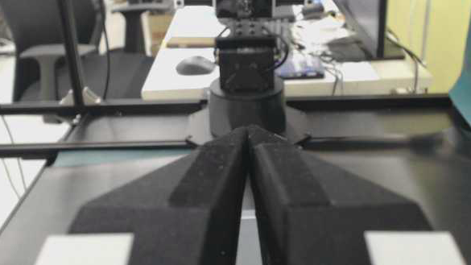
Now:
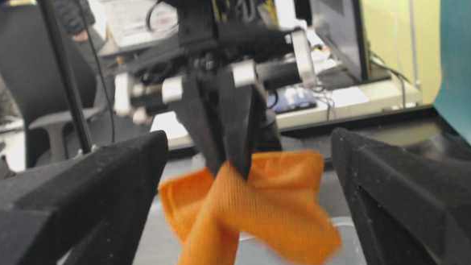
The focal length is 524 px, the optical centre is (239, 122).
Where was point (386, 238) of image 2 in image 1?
on the gripper
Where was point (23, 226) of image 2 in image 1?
on the gripper
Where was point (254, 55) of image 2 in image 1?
moved
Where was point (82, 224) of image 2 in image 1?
on the gripper
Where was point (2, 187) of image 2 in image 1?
on the gripper
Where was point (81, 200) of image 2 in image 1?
on the gripper
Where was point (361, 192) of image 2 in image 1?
on the gripper
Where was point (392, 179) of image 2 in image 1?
on the gripper
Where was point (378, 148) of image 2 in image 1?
on the gripper
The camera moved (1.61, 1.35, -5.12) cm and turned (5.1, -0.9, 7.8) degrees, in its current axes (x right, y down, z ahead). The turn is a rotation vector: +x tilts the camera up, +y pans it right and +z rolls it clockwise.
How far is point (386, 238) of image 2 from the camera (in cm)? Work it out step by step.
Same point in image 1: it moves with the camera, so can't triangulate
Estimated depth ≈ 12.3 cm
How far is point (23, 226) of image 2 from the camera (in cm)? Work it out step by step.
Same point in image 1: it moves with the camera, so can't triangulate
Estimated depth ≈ 8.0 cm
